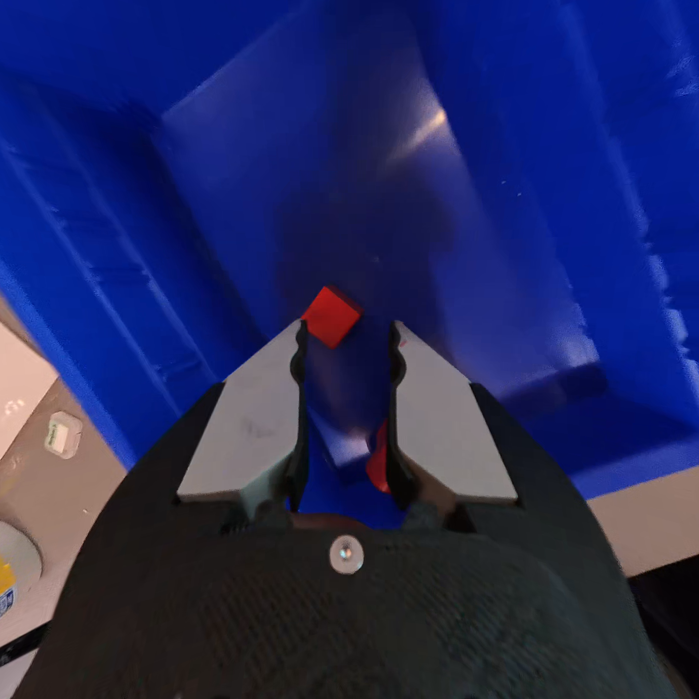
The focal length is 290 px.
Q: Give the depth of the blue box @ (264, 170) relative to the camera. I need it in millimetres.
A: 170 millimetres
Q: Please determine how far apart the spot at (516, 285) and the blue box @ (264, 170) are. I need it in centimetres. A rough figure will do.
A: 16 centimetres
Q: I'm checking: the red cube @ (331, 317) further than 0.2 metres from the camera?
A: no
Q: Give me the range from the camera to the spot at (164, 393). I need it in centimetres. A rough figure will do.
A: 12 centimetres
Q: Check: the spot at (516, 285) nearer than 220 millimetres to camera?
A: yes
